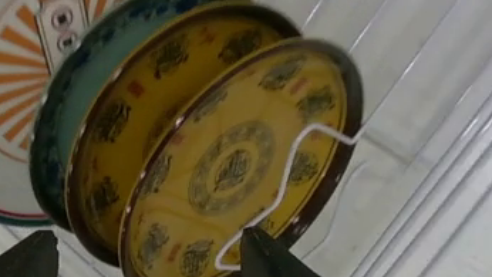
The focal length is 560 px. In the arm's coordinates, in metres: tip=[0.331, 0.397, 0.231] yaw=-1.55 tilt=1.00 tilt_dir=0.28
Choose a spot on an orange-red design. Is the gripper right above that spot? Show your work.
Orange-red design: at (16, 51)
Where the gripper would land: (280, 223)
Gap right in the picture ≈ -0.095 m
Gap up in the picture ≈ 0.081 m
Picture right, in the arm's axes = (cos(yaw), sin(yaw)) = (cos(-1.55), sin(-1.55)) = (0.021, -1.000)
Picture up, in the arm's axes = (-sin(yaw), cos(yaw)) = (1.000, 0.021)
Move = gap right × picture right + gap up × picture up = -0.095 × (0.021, -1.000) + 0.081 × (1.000, 0.021) = (0.079, 0.097) m
Target = tip + move = (0.331, 0.397) + (0.079, 0.097) = (0.410, 0.494) m
Distance to move = √(0.079² + 0.097²) = 0.125 m
Lined up (within 0.02 m)? 0.125 ≥ 0.02, so no
